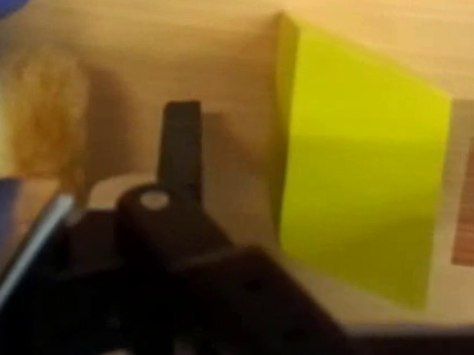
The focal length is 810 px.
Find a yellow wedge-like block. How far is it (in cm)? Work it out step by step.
Pixel: (365, 114)
Opposite edges: (339, 277), (367, 50)
Size in pixels = √((367 - 339)² + (277 - 50)²) = 229 px
Actual size ≈ 4.1 cm
Distance = focal length · actual size / size in pixels = 810 · 4.1 / 229 = 14.5 cm
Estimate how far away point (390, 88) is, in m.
0.14
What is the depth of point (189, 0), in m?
0.18
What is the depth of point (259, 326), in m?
0.09
